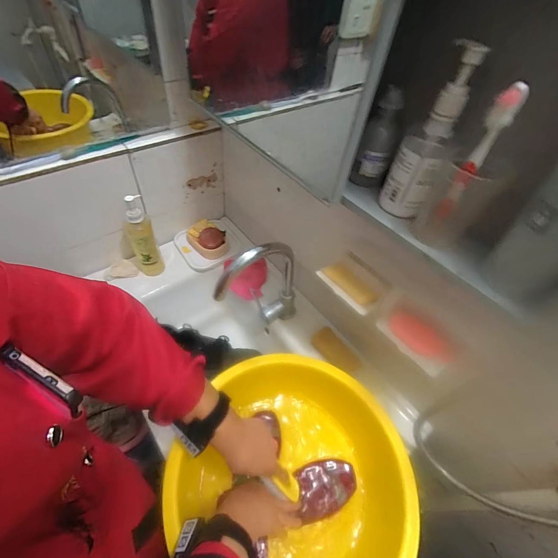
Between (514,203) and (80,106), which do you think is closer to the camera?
(514,203)

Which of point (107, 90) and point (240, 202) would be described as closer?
point (240, 202)

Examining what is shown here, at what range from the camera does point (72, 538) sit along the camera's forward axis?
0.206 meters

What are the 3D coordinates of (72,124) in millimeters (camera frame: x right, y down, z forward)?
(-800, -599, 1097)

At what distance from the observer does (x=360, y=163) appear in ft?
1.360

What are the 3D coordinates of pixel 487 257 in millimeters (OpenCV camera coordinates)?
(240, -25, 352)

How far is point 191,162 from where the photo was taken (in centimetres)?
76.9

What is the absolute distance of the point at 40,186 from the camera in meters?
0.559

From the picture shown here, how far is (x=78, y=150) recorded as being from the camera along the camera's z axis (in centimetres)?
60.6

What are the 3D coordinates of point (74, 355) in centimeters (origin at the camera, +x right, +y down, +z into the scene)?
(-20.1, 7.5, 27.5)

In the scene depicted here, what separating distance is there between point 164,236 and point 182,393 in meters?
0.670

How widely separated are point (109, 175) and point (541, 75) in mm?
775

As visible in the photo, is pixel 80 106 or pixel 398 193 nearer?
pixel 398 193

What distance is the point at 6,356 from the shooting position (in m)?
0.225

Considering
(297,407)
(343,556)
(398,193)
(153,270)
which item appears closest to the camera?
(398,193)

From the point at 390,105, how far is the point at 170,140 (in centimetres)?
51.1

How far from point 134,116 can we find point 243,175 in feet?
2.155

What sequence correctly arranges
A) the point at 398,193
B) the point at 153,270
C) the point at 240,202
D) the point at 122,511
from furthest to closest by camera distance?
the point at 240,202 → the point at 153,270 → the point at 398,193 → the point at 122,511

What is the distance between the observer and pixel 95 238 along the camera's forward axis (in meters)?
0.665

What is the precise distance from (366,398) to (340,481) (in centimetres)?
15.3

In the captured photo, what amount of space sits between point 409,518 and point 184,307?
2.158 feet

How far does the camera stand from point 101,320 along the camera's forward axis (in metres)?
0.300

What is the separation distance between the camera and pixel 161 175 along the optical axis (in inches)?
29.67
